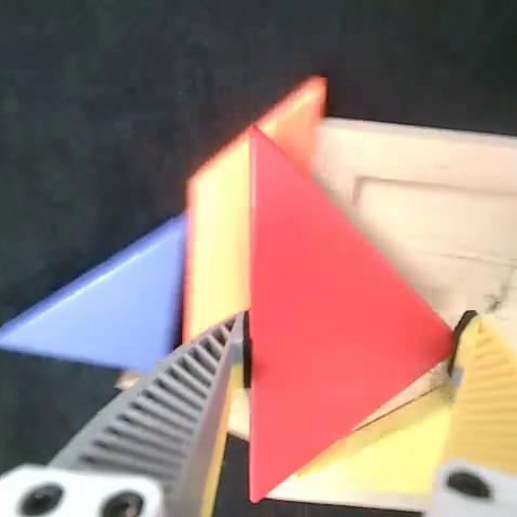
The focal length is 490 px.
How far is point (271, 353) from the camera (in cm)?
11.3
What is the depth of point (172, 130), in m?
0.11
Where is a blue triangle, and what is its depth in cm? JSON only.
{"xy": [115, 317], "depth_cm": 12.5}
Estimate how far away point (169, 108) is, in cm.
10.8
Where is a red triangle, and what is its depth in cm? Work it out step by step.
Location: (343, 333)
Edges: (250, 315), (436, 315)
Apparent span = 436 - 250 = 186 px
Physical span ≈ 4.4 cm
Distance = focal length × physical span / apparent span = 490 × 4.4 / 186 = 11.6 cm
